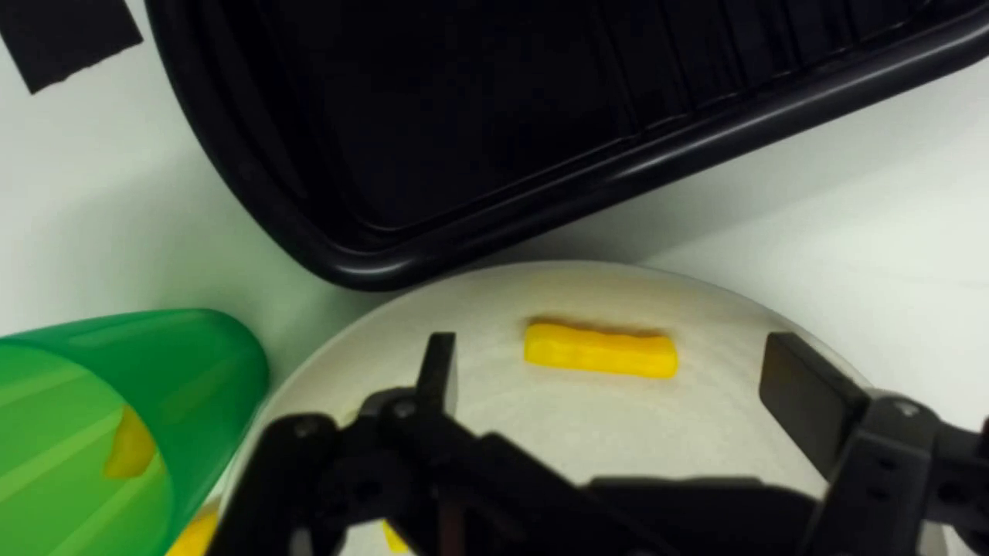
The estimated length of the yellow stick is 2 inches.
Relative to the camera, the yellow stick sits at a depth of 8 inches.
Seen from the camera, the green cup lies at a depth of 7 inches.
